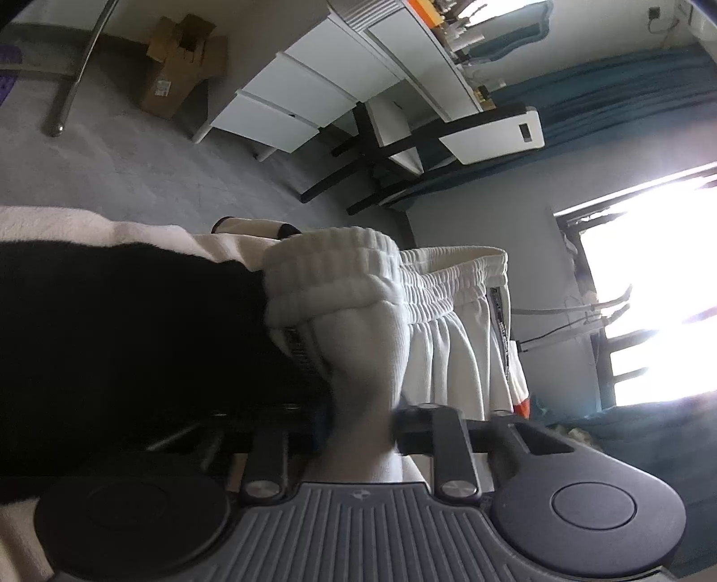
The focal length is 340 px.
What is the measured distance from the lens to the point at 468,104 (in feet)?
3.639

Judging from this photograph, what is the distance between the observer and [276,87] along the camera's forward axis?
0.798 m

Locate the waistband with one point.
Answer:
(330, 277)

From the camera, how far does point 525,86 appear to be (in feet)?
4.814

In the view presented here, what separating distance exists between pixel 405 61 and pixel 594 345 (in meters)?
1.659

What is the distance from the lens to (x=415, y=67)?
85.7 centimetres

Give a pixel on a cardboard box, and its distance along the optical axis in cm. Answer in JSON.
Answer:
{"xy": [178, 58], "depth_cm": 63.7}

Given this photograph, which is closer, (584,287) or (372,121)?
(372,121)

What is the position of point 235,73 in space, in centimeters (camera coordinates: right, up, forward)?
(-40.8, 74.0, 78.0)

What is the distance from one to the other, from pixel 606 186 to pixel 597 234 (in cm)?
29.3

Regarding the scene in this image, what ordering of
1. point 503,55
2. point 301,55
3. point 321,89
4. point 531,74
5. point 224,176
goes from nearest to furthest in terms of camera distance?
point 301,55, point 321,89, point 224,176, point 503,55, point 531,74

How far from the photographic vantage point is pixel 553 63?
1.288m

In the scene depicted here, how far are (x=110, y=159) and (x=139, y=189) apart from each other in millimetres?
140

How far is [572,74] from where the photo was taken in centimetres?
129.4

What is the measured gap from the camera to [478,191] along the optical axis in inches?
69.73

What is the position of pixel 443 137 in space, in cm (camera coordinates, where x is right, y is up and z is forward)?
(27.5, 62.1, 105.6)

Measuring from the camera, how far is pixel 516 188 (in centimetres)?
166.4

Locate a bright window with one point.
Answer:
(649, 277)

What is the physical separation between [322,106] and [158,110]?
56.1 cm

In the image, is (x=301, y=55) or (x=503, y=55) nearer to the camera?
(x=301, y=55)
